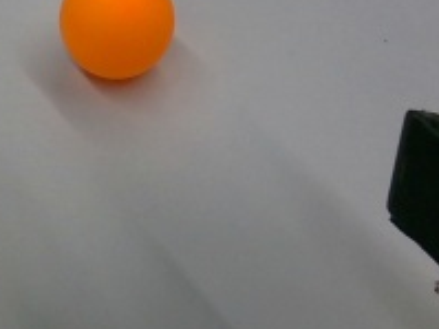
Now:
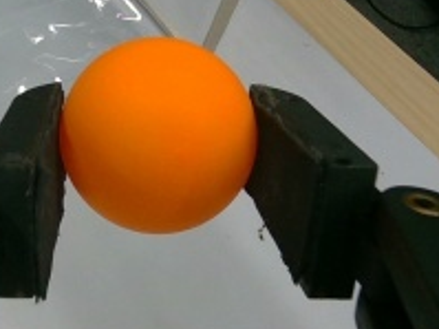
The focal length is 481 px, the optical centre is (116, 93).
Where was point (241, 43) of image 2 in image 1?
out of view
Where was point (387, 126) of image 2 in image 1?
out of view
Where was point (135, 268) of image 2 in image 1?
out of view
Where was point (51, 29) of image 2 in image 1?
out of view
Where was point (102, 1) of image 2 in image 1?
out of view
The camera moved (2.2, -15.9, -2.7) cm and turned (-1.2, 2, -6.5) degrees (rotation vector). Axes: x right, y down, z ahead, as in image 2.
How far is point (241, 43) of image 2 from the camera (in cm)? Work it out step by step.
Same point in image 1: out of view, so can't triangulate
Depth: about 37.1 cm
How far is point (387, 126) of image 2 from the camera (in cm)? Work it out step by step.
Same point in image 1: out of view, so can't triangulate
Depth: about 34.4 cm
